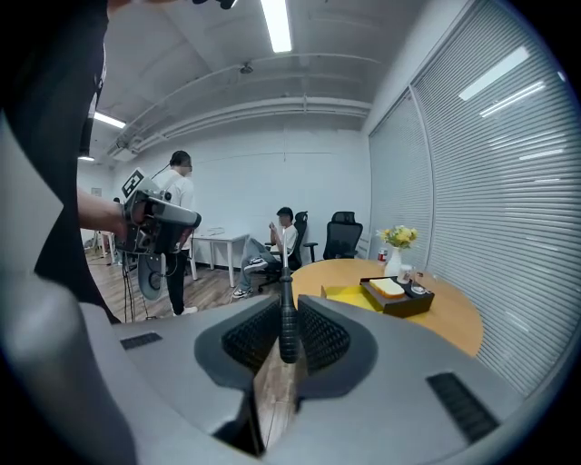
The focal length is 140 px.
The depth of point (x=327, y=179) is 2.10 m.
Depth-wise, of the screwdriver located at (x=288, y=325) and point (x=340, y=143), the nearer is the screwdriver located at (x=288, y=325).
In the comparison between point (x=201, y=173) and point (x=395, y=160), the closer to the camera is point (x=395, y=160).
The segment joining the screwdriver located at (x=288, y=325) and point (x=221, y=183) has a length of 2.72 m.
The camera depth at point (x=221, y=183) is 2.31 m.
